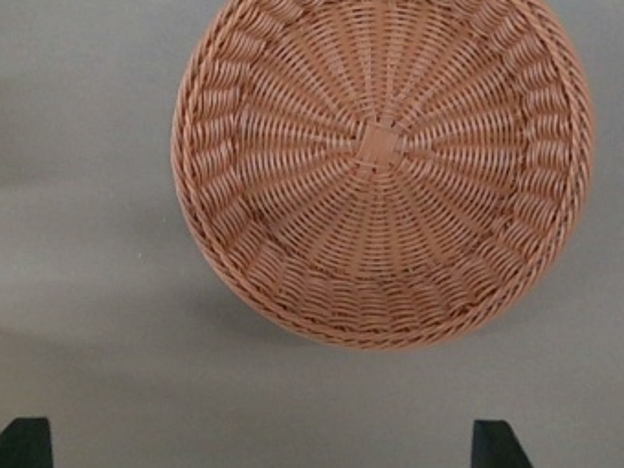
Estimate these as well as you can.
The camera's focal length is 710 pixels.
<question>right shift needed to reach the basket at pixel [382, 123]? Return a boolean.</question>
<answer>true</answer>
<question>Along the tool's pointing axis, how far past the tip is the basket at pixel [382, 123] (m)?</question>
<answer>roughly 0.38 m</answer>
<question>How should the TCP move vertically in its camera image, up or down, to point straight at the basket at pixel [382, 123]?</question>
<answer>up</answer>
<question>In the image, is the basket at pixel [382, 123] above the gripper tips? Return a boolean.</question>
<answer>true</answer>
